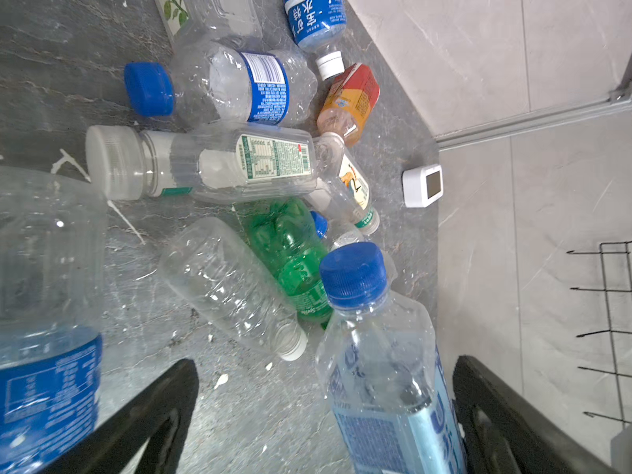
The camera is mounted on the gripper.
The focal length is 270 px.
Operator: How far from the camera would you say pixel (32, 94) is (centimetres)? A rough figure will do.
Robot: 16 cm
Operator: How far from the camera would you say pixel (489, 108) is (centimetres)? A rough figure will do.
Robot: 66 cm
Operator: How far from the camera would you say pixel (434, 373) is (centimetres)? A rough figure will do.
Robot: 12 cm
